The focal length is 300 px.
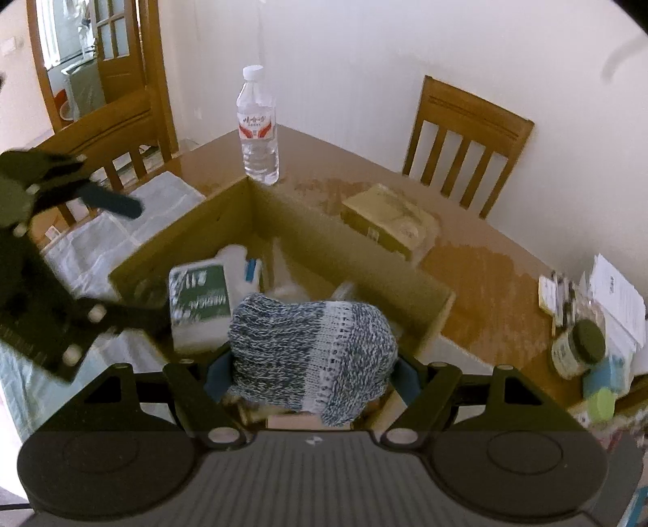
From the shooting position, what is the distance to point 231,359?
11.5 centimetres

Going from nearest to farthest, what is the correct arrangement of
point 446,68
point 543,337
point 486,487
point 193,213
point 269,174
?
point 486,487 < point 193,213 < point 543,337 < point 269,174 < point 446,68

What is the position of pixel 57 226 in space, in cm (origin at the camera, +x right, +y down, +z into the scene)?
(-157.0, -32.2, 133.8)

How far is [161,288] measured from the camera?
0.958ft

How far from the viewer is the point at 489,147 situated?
2.559 ft

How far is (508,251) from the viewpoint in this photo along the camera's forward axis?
0.471m

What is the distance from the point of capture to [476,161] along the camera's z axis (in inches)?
33.47

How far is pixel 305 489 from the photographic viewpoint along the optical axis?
4.1cm

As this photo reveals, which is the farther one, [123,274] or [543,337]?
[543,337]

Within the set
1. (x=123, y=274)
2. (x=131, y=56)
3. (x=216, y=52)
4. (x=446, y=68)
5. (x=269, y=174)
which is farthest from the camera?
(x=131, y=56)

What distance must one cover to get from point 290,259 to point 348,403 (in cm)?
31.4

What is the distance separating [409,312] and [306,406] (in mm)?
242

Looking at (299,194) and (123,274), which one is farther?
(299,194)

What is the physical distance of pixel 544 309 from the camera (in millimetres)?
395

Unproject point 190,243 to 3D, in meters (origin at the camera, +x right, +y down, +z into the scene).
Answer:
(-0.147, -0.043, 0.342)

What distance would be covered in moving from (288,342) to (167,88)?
2.166m

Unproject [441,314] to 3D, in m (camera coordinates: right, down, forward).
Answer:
(0.121, 0.033, 0.266)

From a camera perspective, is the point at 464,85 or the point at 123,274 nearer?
the point at 123,274

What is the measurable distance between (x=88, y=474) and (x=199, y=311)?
23.5 cm

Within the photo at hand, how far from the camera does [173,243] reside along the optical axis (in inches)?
12.44

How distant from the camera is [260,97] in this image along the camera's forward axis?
397mm

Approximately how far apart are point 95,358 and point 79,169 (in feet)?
0.830

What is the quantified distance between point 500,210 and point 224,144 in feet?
3.066
